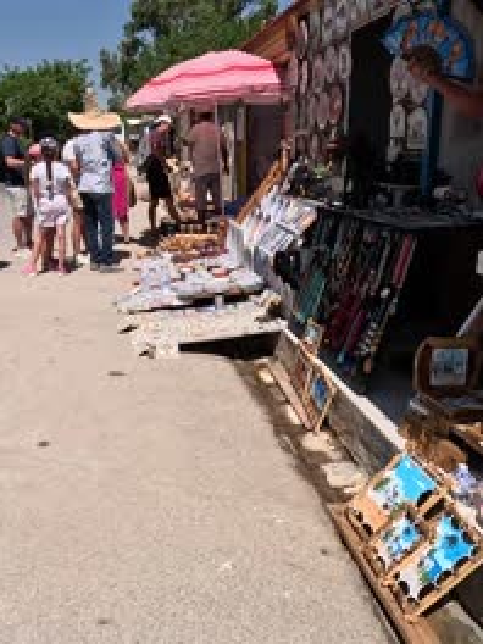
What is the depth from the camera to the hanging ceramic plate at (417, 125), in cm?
493.2
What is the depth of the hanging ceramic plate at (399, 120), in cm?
523.8
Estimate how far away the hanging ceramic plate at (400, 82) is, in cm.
514.3
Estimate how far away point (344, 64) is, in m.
6.137
